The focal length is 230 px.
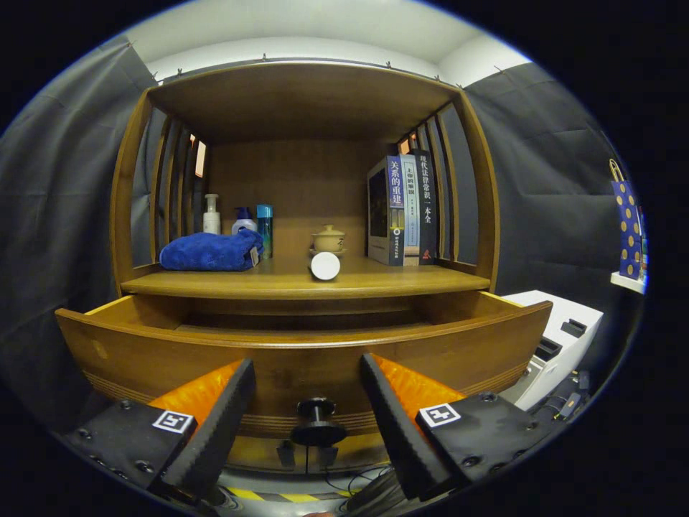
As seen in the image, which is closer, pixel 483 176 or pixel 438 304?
pixel 483 176

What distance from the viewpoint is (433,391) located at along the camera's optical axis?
3.80 inches

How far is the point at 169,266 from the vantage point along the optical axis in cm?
34.3

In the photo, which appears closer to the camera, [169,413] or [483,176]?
[169,413]

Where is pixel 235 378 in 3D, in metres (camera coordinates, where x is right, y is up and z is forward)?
(-0.059, -0.078, 0.105)

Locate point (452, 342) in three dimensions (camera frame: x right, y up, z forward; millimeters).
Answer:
(97, -80, 177)

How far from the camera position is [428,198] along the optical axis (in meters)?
0.457

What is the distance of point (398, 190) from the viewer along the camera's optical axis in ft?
1.457

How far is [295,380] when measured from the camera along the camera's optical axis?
15.0 centimetres

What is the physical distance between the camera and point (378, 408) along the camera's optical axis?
3.90 inches

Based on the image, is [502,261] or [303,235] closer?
[303,235]

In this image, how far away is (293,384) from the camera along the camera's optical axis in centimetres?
15.0

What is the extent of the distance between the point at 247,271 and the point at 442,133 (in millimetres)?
505

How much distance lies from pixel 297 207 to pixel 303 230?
77 millimetres

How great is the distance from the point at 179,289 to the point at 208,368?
0.158 metres

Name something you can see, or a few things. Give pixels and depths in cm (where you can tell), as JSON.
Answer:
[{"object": "dotted blue bag", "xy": [627, 226]}, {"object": "wooden drawer", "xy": [298, 355], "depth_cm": 15.0}, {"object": "countertop", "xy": [399, 280], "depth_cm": 32.8}, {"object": "white box", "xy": [559, 366]}, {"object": "folded blue towel", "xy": [212, 251], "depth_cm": 35.1}, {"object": "small lidded cup", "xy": [329, 238], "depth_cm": 55.4}]

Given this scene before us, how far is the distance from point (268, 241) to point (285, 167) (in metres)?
0.247

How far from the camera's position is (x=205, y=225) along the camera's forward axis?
0.528m
